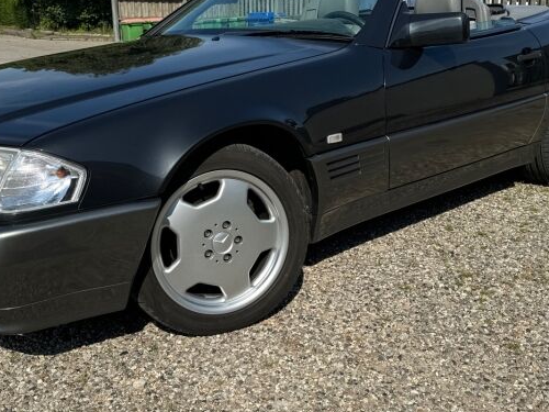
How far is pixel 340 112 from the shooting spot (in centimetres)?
296

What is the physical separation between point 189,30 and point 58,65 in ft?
2.82

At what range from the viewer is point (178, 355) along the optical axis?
2669 mm

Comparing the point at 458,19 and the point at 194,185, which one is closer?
the point at 194,185

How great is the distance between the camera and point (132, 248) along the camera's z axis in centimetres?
240

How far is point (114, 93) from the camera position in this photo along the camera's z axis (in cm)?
255

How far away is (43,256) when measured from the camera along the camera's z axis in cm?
222

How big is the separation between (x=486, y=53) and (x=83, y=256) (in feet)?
7.90

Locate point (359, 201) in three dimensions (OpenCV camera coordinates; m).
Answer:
(0.37, -0.02, 3.17)

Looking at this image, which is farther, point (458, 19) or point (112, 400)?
point (458, 19)

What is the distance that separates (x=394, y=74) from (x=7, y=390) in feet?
6.69

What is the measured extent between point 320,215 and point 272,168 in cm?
40

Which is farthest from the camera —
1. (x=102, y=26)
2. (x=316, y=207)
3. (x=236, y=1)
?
(x=102, y=26)

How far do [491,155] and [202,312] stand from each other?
198 centimetres

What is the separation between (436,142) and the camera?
3433 millimetres

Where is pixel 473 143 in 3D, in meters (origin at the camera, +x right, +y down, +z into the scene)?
(1.02, -0.32, 3.69)

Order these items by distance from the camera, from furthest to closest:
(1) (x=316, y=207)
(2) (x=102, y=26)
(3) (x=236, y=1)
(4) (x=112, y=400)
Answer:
(2) (x=102, y=26), (3) (x=236, y=1), (1) (x=316, y=207), (4) (x=112, y=400)

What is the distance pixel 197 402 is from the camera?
2.38m

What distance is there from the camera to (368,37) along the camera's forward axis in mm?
3204

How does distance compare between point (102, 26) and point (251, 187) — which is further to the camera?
point (102, 26)

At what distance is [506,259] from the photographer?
3527mm

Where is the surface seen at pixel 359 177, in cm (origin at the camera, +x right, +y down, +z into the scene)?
(37, -13, 310)

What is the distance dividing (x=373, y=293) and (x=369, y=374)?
0.66m
